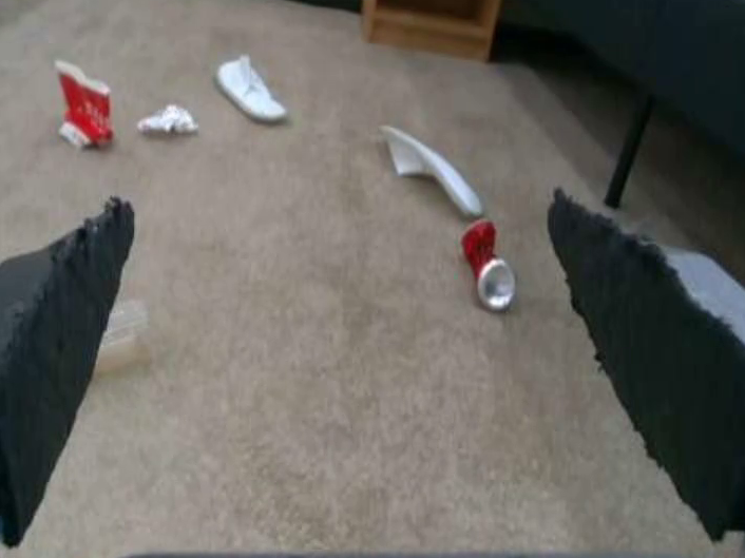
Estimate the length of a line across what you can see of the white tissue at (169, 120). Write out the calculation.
True span ≈ 10.2 cm
Edges: (140, 120), (194, 120)
Span in pixels = 194 − 140 = 54 px
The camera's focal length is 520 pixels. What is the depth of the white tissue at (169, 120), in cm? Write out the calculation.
Distance from the camera = focal length × true span / span in pixels = 520 × 10.2 / 54 = 98.2 cm
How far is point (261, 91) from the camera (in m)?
1.141
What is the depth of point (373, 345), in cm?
64.3
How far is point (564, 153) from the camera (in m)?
1.172
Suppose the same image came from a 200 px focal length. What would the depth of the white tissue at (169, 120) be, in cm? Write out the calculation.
Distance from the camera = focal length × true span / span in pixels = 200 × 10.2 / 54 = 37.8 cm
